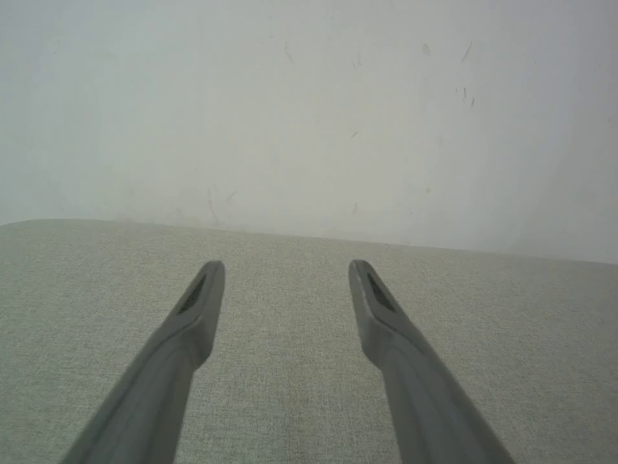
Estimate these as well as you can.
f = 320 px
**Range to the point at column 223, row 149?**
about 21 in

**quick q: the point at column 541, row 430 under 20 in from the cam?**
yes

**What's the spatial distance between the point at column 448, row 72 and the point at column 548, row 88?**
about 7 in

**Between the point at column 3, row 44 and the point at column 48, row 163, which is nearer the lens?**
the point at column 3, row 44

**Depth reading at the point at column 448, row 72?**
about 19 in

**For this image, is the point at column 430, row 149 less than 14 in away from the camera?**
no

